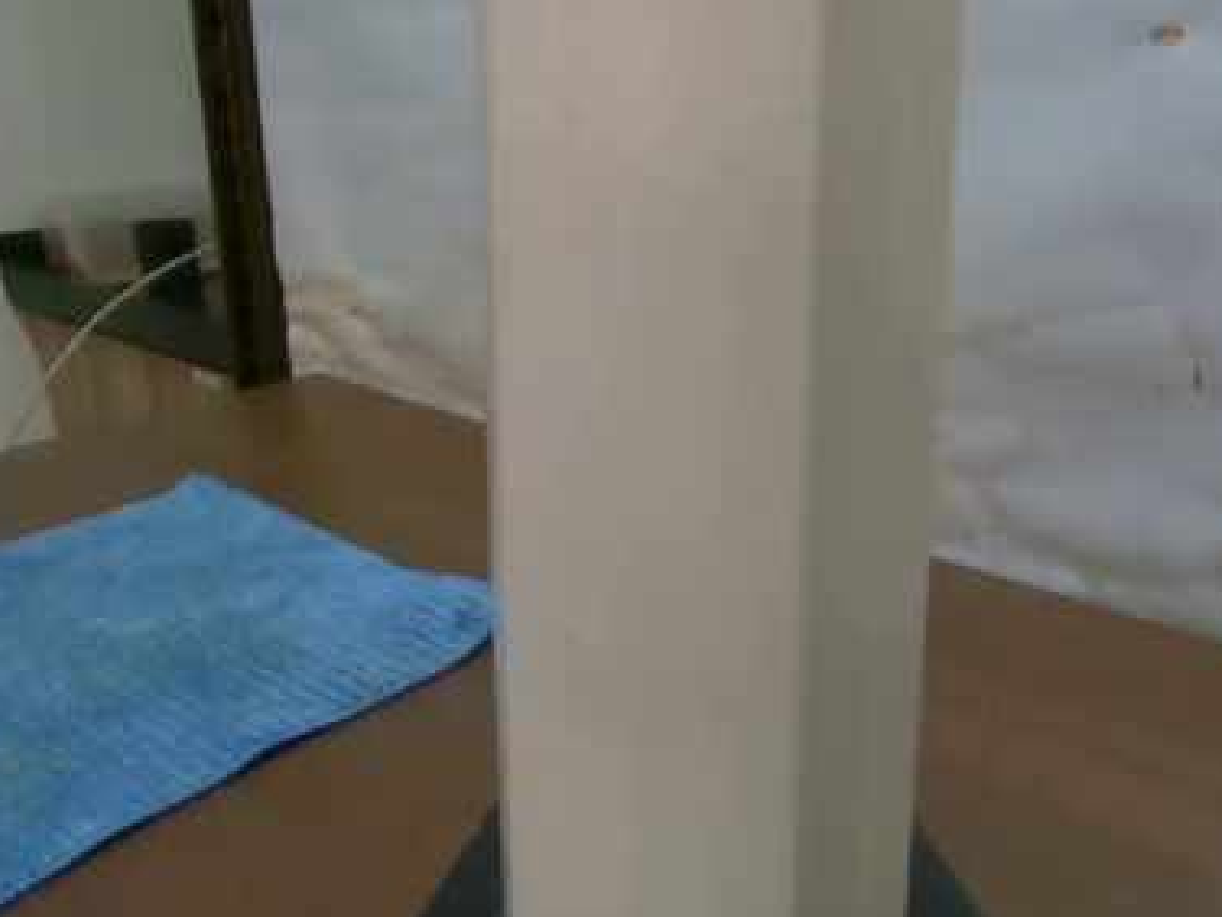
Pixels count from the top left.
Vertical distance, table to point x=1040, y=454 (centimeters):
6.3
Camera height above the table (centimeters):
24.1
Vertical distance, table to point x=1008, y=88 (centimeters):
22.2
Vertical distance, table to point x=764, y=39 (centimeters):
24.2
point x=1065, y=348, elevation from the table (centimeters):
11.4
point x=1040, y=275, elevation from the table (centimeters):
14.4
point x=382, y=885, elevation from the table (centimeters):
0.0
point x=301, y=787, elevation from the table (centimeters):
0.0
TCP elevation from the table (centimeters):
17.6
